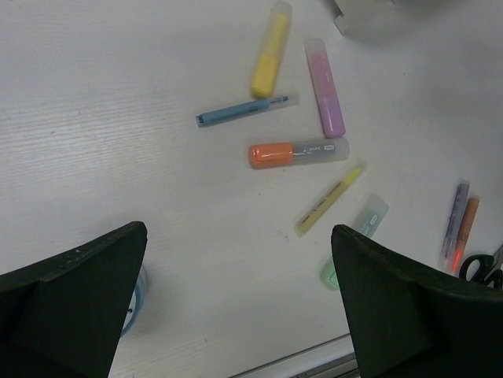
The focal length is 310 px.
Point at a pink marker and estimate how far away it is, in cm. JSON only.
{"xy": [332, 121], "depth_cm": 34.3}
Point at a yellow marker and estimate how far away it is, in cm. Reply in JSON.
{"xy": [269, 59], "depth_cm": 33.1}
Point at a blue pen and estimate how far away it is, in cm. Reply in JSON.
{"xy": [210, 118], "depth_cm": 31.3}
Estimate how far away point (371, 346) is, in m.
0.10
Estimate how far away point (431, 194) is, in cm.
38.7
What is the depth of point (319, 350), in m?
0.33
